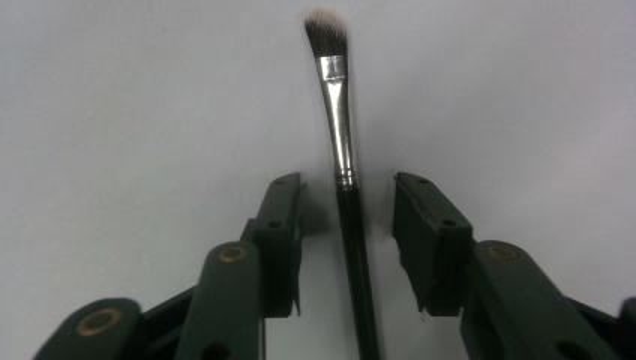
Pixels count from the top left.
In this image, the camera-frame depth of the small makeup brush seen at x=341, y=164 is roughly 4.1 inches.
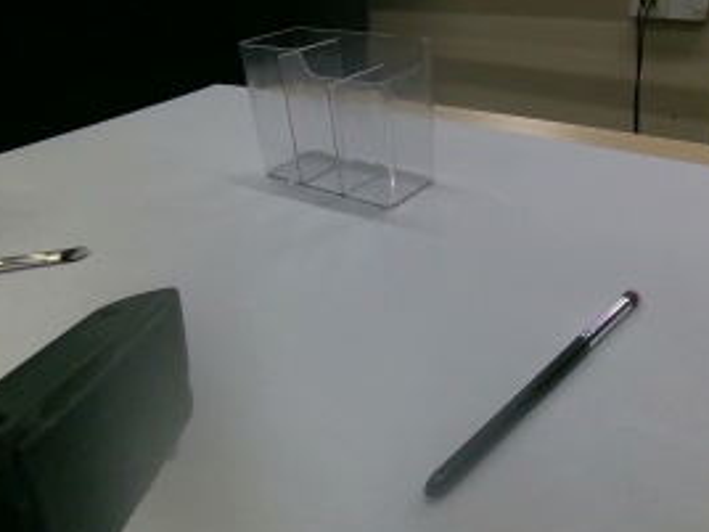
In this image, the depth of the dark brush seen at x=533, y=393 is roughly 8.9 inches.
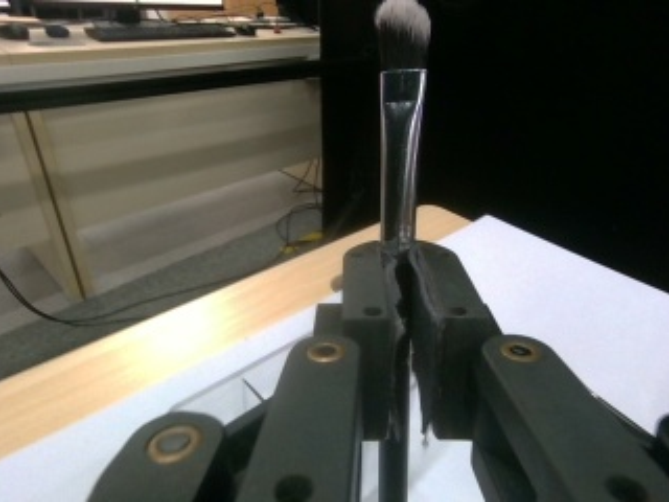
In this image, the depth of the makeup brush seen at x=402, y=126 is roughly 3.9 inches.
